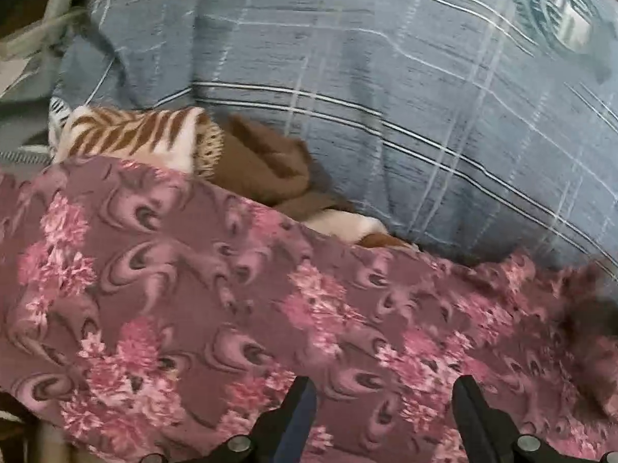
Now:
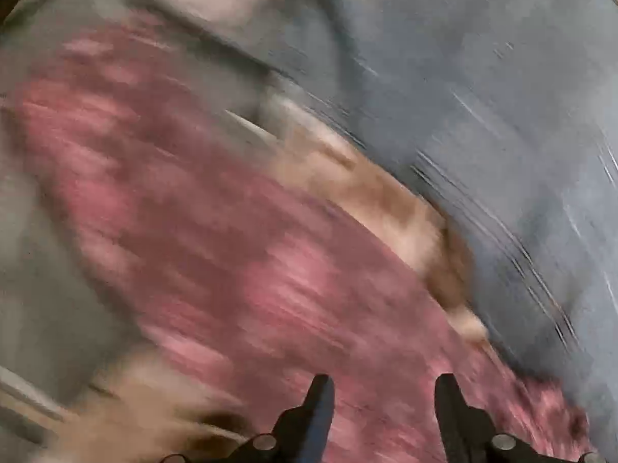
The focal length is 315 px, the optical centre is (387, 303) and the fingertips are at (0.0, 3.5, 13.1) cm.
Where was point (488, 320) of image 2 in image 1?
[370, 208]
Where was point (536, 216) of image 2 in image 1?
[350, 68]
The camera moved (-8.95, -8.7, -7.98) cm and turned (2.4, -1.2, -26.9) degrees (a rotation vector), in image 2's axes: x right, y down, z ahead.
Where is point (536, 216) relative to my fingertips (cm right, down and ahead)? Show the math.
In image 1: (350, 68)
Lens distortion: too large to triangulate
Depth ≈ 29.2 cm
Right of the camera ≈ 15.6 cm
Down from the camera ≈ -9.1 cm
Offset = (right, down, depth) − fingertips = (15.6, -9.1, 29.2) − (0.0, 3.5, 13.1) = (15.6, -12.6, 16.1) cm
Is that point where the fingertips would close? no
